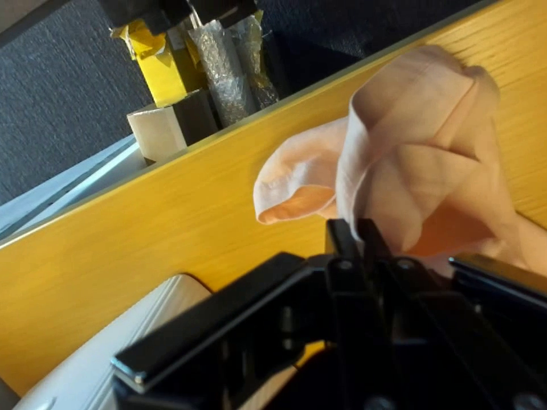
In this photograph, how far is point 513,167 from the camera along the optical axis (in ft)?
0.875

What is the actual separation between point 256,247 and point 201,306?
22.1 centimetres

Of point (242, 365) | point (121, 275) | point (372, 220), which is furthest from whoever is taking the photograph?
point (121, 275)

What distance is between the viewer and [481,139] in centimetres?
21.8

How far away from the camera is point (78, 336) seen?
0.410m

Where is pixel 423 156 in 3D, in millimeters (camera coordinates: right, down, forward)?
(70, -23, 195)

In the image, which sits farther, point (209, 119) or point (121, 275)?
point (209, 119)

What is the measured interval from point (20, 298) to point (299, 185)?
31.2 cm

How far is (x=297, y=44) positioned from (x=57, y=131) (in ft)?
2.414

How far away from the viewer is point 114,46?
3.517 feet

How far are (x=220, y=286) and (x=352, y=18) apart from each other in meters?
0.732

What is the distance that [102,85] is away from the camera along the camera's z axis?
112.3cm

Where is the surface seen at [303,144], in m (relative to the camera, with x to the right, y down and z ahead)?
(0.018, -0.036, 0.251)

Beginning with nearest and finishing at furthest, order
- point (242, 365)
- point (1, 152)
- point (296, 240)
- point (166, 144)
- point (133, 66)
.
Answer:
point (242, 365)
point (296, 240)
point (166, 144)
point (133, 66)
point (1, 152)

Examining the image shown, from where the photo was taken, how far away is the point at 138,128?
2.191 feet

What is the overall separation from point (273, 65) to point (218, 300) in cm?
81.4

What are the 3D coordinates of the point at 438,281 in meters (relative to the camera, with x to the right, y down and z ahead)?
(0.049, 0.023, 0.123)

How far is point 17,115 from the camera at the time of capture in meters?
1.199

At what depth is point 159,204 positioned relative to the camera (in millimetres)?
325

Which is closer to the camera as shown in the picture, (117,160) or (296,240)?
(296,240)

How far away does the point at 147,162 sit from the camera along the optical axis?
2.255 feet

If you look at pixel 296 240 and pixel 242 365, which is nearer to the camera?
pixel 242 365

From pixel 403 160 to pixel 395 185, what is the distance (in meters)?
0.014
